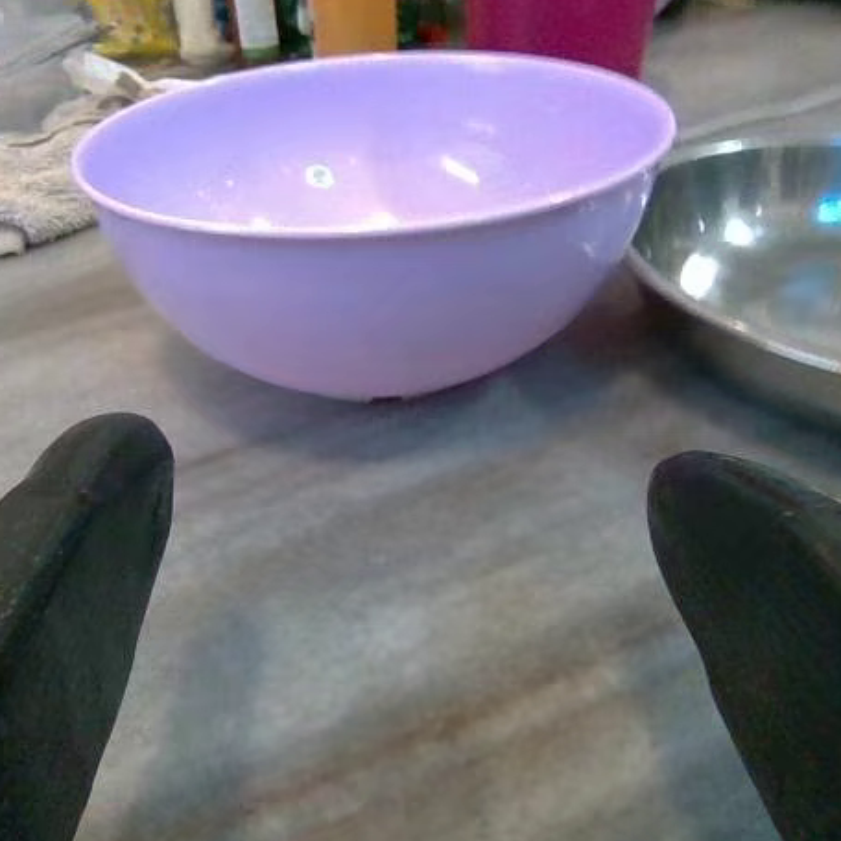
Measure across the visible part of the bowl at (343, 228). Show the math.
True span: about 10.9 cm
Edge pixels: (114, 248), (645, 203)
Span in pixels = sqrt((645 - 114)^2 + (248 - 203)^2) = 533 px
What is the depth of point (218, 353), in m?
0.175
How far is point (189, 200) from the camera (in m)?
0.210
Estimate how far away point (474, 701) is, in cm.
12.1
